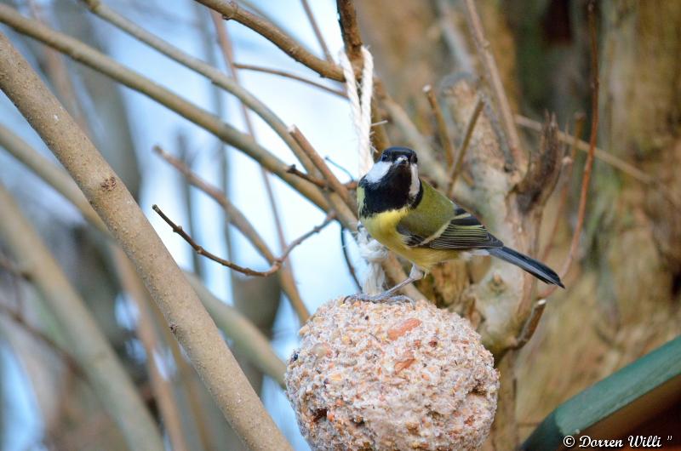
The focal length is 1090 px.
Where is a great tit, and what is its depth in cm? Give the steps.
Pixel: (426, 220)
Edges: (360, 183), (563, 287)
Apparent size = sqrt((563 - 360)**2 + (287 - 183)**2) = 228 px
True size ~ 13.1 cm
Distance from the camera = focal length * true size / apparent size = 1090 * 13.1 / 228 = 62.6 cm
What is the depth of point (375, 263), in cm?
58.5
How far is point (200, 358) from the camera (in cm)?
48.6
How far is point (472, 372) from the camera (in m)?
0.523
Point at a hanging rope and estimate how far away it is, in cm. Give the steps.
Pixel: (364, 162)
Edges: (363, 46), (374, 293)
Apparent size = sqrt((374 - 363)**2 + (293 - 46)**2) = 247 px
True size ~ 13.1 cm
Distance from the camera = focal length * true size / apparent size = 1090 * 13.1 / 247 = 57.8 cm
